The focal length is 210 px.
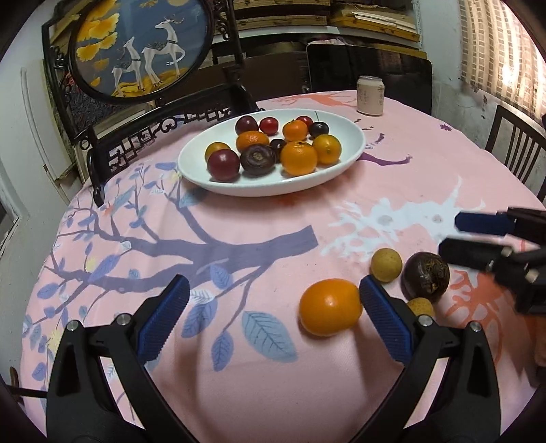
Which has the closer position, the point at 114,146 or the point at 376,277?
the point at 376,277

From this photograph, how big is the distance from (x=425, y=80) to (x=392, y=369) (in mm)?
1804

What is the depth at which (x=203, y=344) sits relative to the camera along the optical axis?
11.8 centimetres

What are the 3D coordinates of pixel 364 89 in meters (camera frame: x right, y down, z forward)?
(0.199, -0.275, 0.365)

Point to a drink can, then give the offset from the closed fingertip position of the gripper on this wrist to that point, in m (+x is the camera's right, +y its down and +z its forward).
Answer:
[370,95], offset (0.212, -0.296, 0.235)

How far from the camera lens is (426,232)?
0.161 m

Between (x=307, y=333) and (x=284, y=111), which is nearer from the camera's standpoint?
(x=307, y=333)

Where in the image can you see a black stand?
[140,44]

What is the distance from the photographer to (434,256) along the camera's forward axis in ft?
0.394

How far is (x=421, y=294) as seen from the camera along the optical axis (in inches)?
4.39

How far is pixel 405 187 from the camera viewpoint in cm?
20.9

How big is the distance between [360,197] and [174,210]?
0.207 meters

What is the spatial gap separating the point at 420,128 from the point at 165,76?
1.737ft

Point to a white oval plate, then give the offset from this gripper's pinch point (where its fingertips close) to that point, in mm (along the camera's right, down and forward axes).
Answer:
(336, 166), offset (59, -80, 54)

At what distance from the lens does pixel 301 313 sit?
115 mm

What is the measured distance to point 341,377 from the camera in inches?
3.70

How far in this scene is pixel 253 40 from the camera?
2.822 feet

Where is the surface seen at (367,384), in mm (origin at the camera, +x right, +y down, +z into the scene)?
(57, 102, 86)

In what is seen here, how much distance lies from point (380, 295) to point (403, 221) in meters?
0.121

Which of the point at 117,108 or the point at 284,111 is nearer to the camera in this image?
the point at 284,111

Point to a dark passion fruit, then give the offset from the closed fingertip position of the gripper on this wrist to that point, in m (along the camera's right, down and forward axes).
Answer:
(426, 280), offset (0.107, 0.011, -0.019)
